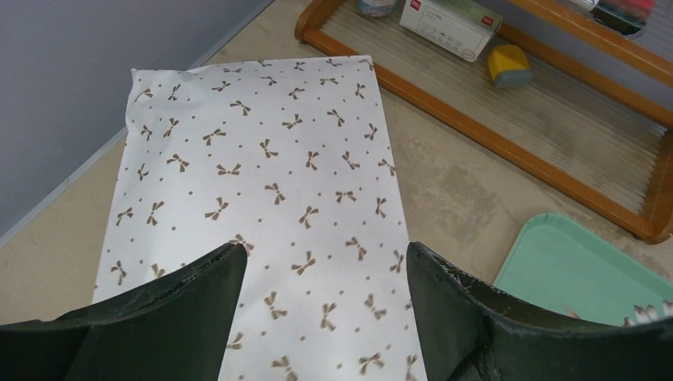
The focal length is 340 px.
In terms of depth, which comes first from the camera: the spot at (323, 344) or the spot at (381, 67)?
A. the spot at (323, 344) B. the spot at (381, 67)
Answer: A.
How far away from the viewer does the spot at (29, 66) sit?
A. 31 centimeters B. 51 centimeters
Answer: A.
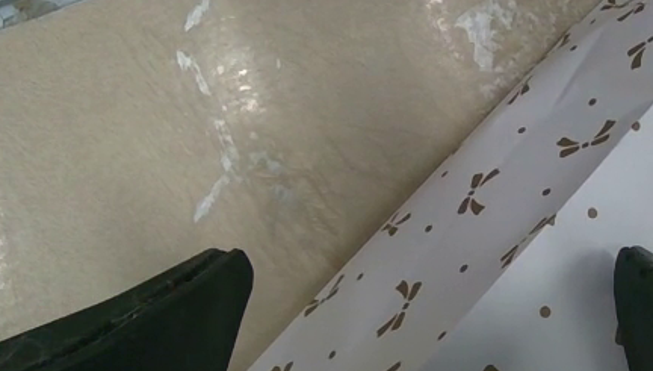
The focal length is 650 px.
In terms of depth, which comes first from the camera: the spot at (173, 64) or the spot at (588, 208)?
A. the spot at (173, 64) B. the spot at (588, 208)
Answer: B.
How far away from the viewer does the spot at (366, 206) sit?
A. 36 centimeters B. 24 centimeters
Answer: B.
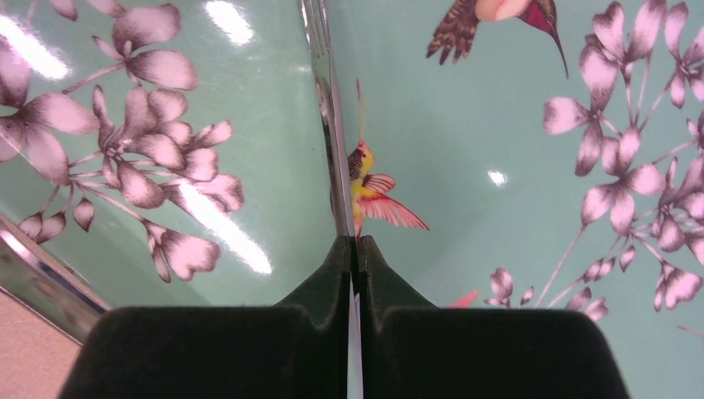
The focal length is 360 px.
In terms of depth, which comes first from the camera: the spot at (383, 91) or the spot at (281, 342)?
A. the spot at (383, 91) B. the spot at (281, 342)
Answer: B.
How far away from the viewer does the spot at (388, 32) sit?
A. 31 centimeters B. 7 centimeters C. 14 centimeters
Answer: C.
